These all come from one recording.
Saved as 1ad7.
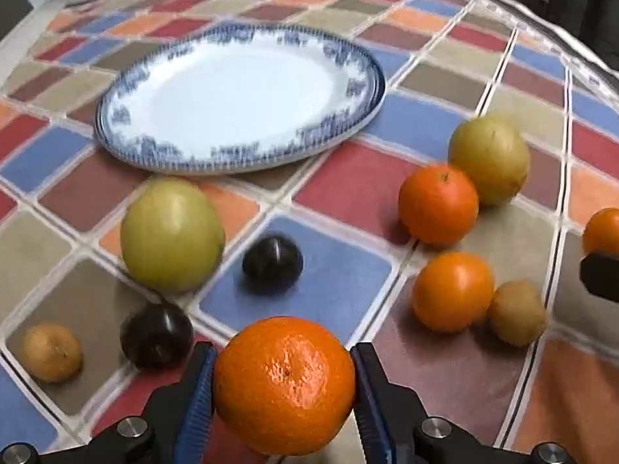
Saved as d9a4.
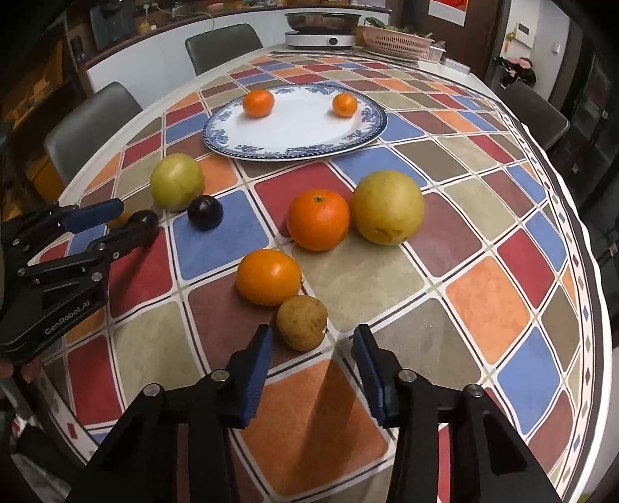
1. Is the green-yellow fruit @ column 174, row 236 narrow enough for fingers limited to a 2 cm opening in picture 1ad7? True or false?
false
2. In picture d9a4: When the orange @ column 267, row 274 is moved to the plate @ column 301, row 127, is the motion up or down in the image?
up
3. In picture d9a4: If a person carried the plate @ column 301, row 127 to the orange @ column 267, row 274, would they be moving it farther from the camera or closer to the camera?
closer
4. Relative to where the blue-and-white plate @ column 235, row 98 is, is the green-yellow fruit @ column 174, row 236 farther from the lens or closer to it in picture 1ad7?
closer
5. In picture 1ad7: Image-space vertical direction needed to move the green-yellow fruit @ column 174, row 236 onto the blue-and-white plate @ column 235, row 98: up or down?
up
